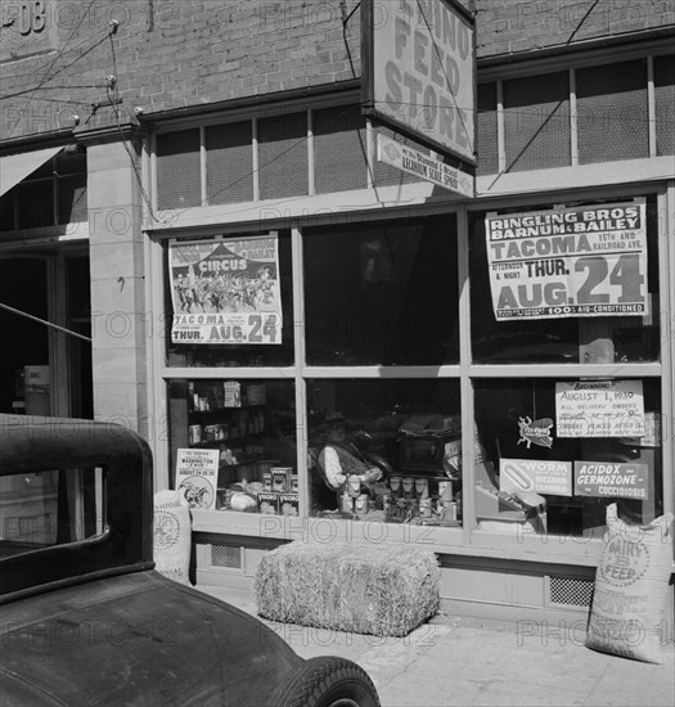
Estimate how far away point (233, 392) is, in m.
8.578
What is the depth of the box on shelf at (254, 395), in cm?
843.0
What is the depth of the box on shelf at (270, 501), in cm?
840.6
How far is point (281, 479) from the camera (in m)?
8.367
